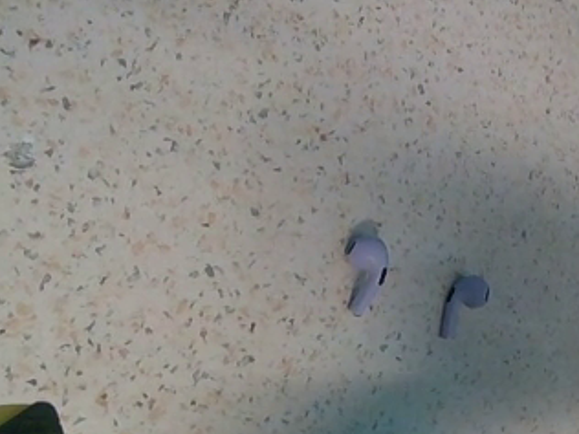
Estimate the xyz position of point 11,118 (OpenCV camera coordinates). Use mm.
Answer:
(-75, -28, 208)

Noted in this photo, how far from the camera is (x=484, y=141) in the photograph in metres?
0.337

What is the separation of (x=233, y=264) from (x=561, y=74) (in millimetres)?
224

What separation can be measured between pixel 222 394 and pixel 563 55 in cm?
25.4

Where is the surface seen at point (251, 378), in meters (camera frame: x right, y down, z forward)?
(-0.013, 0.059, 0.270)

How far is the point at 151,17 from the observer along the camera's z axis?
228mm

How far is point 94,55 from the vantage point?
0.219 metres

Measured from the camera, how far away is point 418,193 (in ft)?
1.025

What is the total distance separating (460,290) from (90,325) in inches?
6.74

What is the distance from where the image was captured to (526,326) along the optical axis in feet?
1.243

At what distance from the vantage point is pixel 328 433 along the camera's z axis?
0.297 meters

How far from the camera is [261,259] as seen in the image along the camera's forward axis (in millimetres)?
265

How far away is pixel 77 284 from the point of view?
226mm

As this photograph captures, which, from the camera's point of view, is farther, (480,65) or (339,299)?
(480,65)

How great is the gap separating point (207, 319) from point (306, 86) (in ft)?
0.300

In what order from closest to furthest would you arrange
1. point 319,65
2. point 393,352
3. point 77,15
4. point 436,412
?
point 77,15 → point 319,65 → point 393,352 → point 436,412

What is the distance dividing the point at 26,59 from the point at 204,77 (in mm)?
56

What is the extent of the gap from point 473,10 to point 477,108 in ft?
0.152

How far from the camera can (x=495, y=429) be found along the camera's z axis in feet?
1.222

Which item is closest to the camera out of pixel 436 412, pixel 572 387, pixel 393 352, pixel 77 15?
pixel 77 15

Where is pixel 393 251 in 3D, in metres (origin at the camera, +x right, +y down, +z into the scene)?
(0.045, 0.015, 0.307)

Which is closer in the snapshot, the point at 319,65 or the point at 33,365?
the point at 33,365

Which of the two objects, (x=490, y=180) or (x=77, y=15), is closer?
(x=77, y=15)
